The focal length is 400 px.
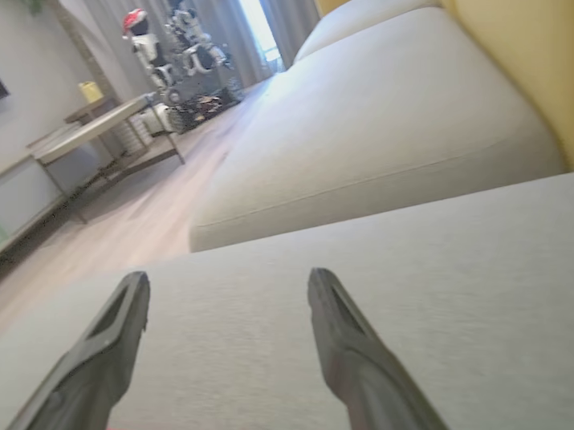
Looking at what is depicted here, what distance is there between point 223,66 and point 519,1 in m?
3.062

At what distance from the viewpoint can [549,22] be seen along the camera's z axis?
50.7 cm

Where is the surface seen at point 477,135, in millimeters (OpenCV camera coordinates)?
(242, -101, 562)

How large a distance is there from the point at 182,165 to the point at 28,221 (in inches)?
40.56

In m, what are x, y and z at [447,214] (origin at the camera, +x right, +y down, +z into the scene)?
(0.139, 0.001, 0.374)

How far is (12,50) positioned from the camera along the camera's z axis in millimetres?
2742

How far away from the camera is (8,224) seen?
2.135 metres

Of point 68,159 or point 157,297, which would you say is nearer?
point 157,297

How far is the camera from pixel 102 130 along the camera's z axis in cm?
210.2

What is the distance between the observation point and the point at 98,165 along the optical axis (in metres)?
2.851

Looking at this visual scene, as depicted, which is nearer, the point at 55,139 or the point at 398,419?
the point at 398,419

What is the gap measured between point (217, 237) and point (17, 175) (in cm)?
223.7

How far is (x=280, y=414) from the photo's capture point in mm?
239

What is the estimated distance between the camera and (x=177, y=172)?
238.5cm

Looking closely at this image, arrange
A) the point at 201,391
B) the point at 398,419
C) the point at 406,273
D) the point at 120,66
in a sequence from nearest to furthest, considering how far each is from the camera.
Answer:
1. the point at 398,419
2. the point at 201,391
3. the point at 406,273
4. the point at 120,66

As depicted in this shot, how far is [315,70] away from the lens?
122.2cm

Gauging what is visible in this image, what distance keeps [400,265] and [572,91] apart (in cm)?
33.4

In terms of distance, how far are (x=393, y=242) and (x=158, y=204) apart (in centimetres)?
182.0

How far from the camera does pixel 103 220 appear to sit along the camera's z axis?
2171 millimetres

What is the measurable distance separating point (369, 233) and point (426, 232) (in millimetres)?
52

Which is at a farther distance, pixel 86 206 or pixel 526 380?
pixel 86 206

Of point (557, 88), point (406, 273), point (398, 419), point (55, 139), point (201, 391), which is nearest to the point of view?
point (398, 419)

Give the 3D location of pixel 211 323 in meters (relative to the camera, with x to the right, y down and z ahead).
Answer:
(-0.068, 0.098, 0.346)
